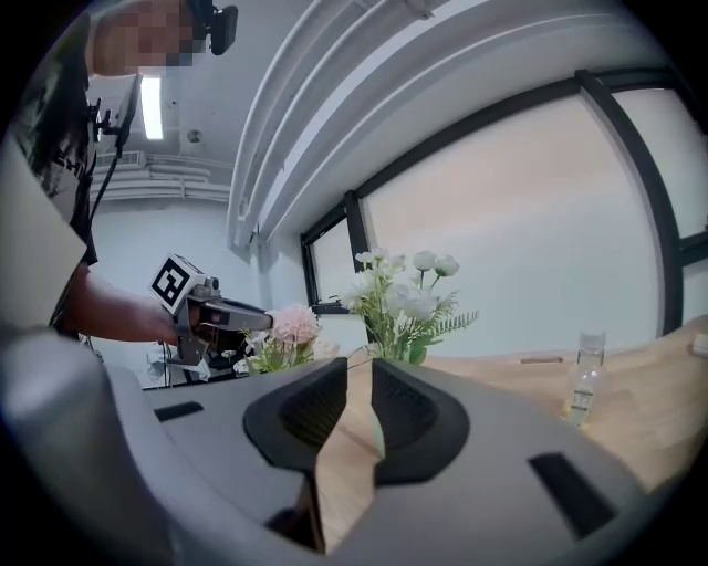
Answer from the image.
Measure how far the spot at column 206, row 318 and the spot at column 331, row 171 are from each other. In inches, please. Answer in a sentence.

They're about 41.4 in apart.

What's the camera's distance to the spot at column 351, row 426? In inches, please. Tell me briefly.

Looks like 10.7 in.

In this picture, how far from the camera is the spot at column 331, row 171? In inches, please. Tell me briefly.

Looks like 36.8 in.

Camera distance of the spot at column 343, row 219? In inches, please. Answer in a sentence.

It's 52.6 in away.

is the spot at column 280, row 266 nearer to camera compared to the spot at column 206, row 318

no

Is the spot at column 299, row 217 nearer than 110 in to the camera or not?

yes

What's the camera depth reading for the spot at column 430, row 134? In inches, please. Tell me briefly.

Maybe 27.3 in.

What is the direct line distance between the spot at column 351, row 426 and the spot at column 280, row 266? In inches, please. Answer in a sentence.

My estimate is 65.8 in.

